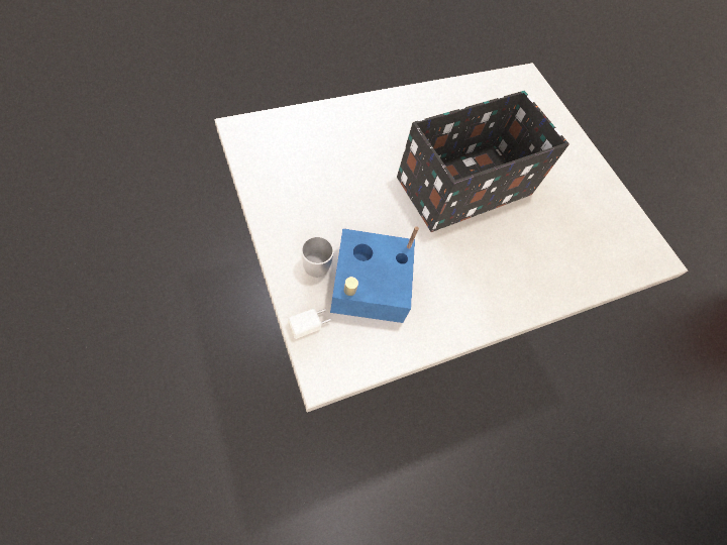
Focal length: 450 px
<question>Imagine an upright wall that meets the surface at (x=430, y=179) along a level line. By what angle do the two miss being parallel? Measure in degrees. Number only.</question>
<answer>0</answer>
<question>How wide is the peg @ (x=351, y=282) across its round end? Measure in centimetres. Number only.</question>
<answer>1.9</answer>
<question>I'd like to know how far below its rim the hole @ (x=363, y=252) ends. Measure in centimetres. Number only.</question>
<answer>2.6</answer>
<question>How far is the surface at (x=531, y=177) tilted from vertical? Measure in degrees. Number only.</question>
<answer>0</answer>
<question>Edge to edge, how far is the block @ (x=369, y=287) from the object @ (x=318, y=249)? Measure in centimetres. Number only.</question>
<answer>0.9</answer>
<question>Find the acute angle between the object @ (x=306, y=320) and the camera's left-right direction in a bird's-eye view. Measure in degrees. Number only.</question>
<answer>25</answer>
